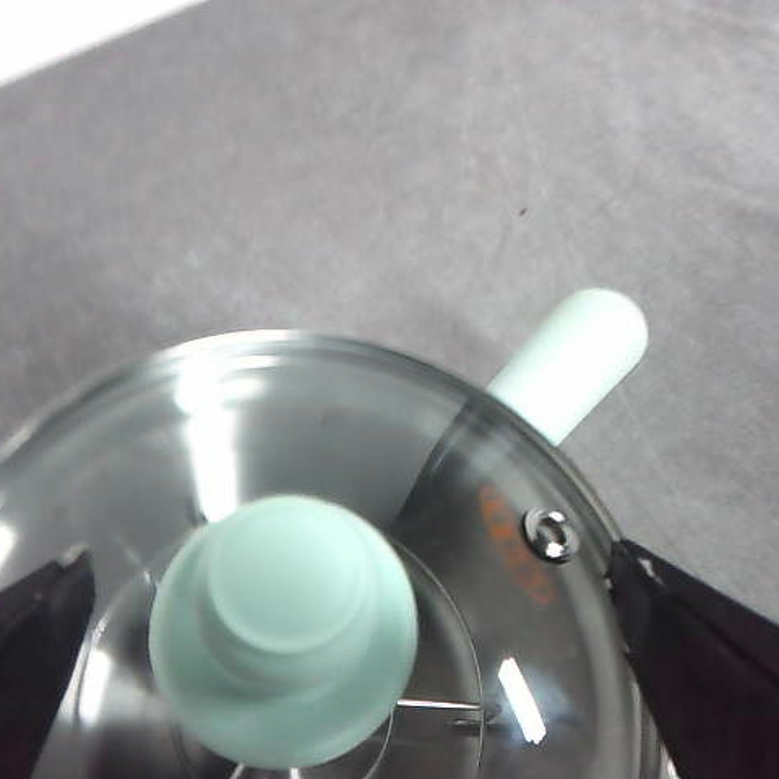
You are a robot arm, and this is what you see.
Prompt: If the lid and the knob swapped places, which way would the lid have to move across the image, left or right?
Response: left

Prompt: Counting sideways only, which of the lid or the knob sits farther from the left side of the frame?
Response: the lid

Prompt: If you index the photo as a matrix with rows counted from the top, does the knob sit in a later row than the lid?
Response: yes

